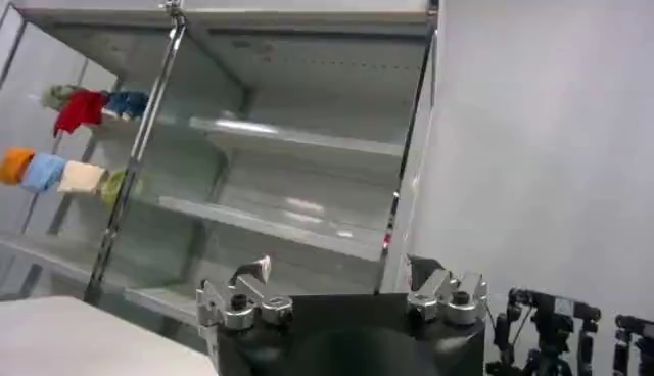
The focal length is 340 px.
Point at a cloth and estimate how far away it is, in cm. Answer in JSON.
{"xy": [18, 155], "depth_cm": 156.8}
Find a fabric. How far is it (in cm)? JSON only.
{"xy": [83, 178], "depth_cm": 143.8}
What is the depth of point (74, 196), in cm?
194.2
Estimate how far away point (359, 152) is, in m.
1.197
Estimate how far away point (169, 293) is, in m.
1.343
